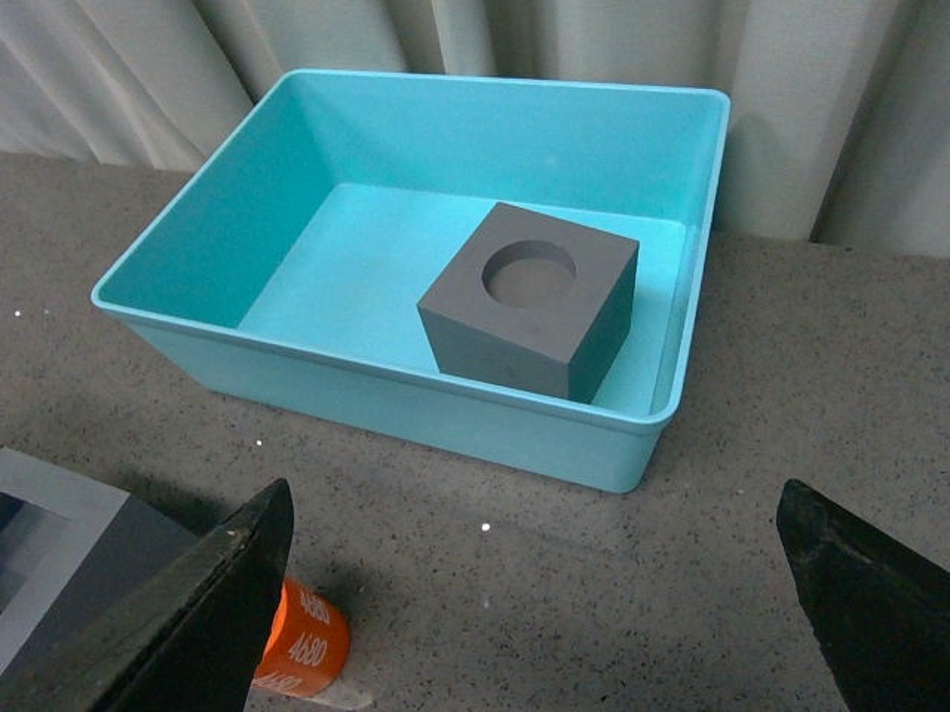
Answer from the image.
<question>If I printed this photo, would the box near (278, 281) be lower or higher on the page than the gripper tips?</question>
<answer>higher</answer>
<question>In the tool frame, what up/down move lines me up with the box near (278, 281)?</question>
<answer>down: 10.7 cm</answer>
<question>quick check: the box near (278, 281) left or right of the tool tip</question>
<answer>left</answer>
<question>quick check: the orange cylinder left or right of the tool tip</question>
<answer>left</answer>
